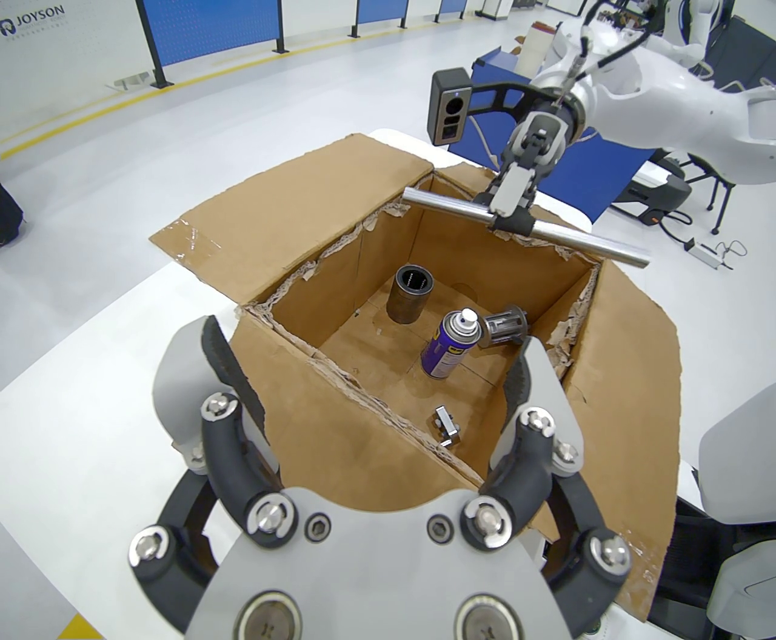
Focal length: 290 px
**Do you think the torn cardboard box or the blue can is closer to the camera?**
the torn cardboard box

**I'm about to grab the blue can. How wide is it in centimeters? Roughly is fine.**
around 4 cm

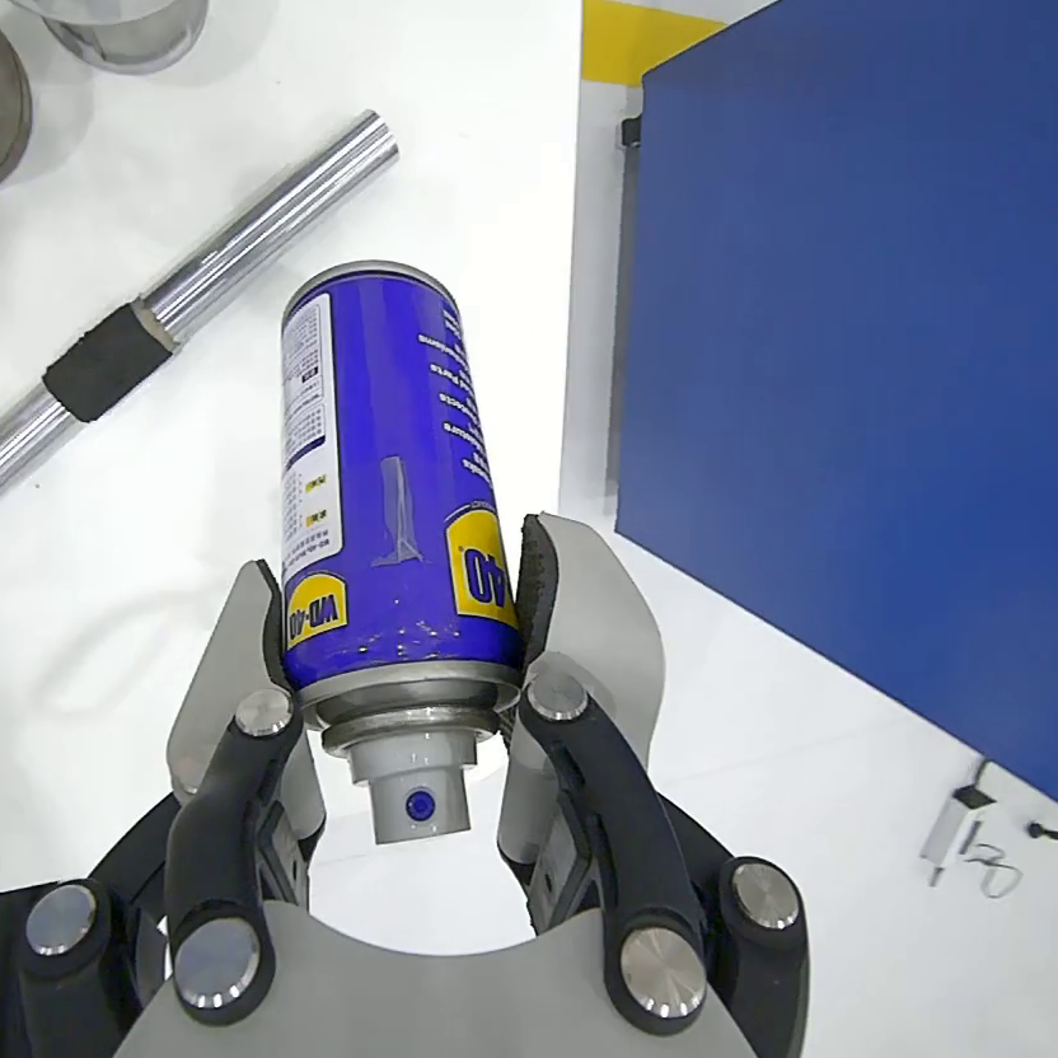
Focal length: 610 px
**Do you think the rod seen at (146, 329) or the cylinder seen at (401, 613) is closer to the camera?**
the cylinder

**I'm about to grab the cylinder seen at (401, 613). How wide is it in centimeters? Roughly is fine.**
around 4 cm

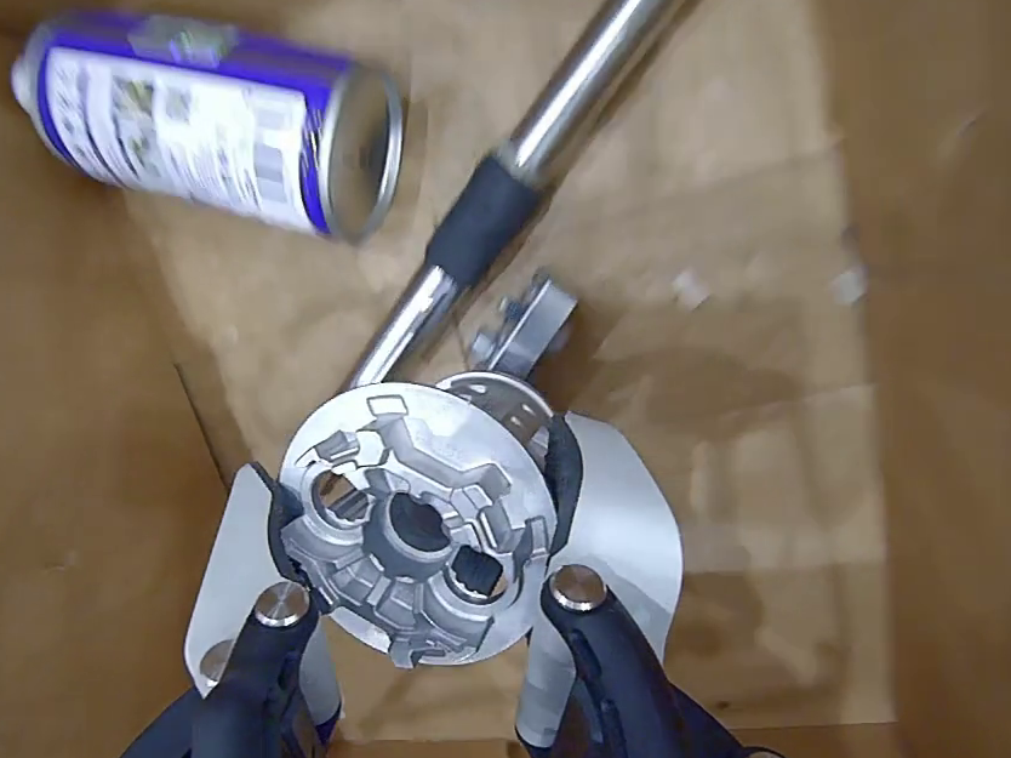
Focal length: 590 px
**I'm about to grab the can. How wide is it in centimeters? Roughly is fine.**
around 5 cm

